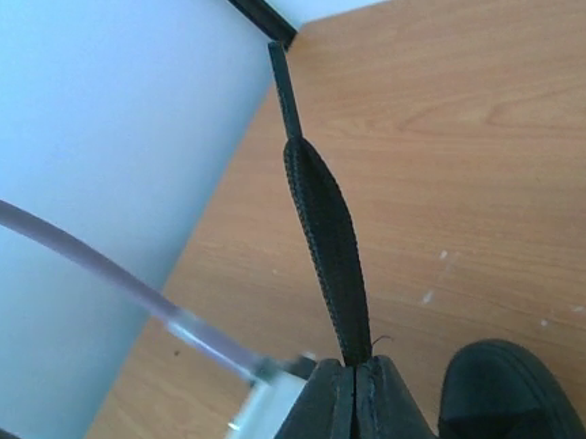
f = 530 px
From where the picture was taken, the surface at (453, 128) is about 50cm away.
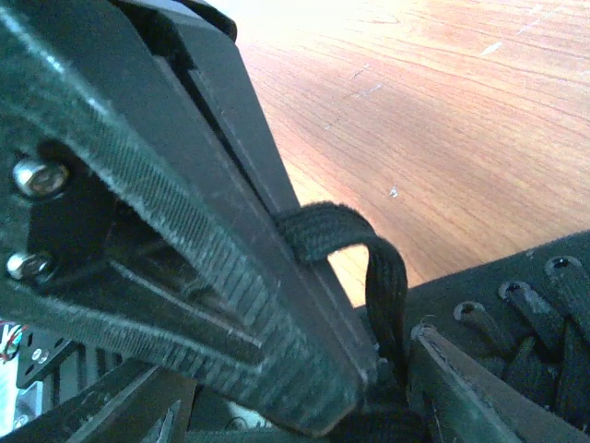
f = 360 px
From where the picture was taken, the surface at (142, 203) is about 5cm away.
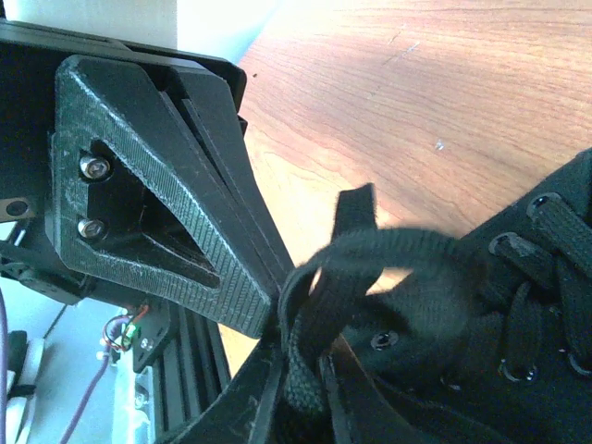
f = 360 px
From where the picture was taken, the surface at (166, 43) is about 13cm away.
